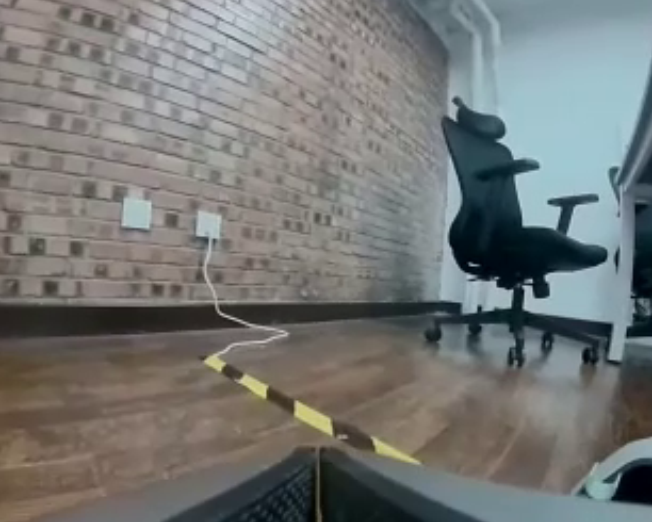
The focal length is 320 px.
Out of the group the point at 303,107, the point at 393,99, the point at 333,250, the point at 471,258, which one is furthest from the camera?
the point at 393,99

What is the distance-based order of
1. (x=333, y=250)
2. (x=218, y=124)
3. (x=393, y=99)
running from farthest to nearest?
1. (x=393, y=99)
2. (x=333, y=250)
3. (x=218, y=124)

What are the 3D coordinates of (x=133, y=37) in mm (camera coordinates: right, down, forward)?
(-637, -770, 877)

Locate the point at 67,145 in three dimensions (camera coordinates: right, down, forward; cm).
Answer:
(-75.6, -35.7, 77.4)

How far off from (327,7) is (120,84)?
1223 mm

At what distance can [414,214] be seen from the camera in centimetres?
220.3

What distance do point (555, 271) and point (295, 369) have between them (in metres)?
1.037

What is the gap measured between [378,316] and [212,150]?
131.0cm

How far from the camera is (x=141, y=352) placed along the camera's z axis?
2.473 ft

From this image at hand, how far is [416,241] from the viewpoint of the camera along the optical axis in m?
2.237

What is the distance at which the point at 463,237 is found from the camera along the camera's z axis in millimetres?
1302

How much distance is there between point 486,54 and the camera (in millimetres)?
2223

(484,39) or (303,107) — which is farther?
(484,39)

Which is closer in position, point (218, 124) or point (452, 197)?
point (218, 124)

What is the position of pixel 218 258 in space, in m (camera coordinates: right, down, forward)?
(-0.402, -0.011, 1.162)

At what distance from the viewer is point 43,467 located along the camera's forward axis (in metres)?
0.251

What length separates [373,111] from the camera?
5.993 feet

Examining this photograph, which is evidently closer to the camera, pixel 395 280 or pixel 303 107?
pixel 303 107

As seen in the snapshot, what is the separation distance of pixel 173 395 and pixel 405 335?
3.517 ft

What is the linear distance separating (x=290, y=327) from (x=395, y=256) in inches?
37.59

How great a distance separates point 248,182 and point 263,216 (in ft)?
0.497

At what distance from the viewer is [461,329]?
169.1 cm

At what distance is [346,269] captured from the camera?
1697 millimetres
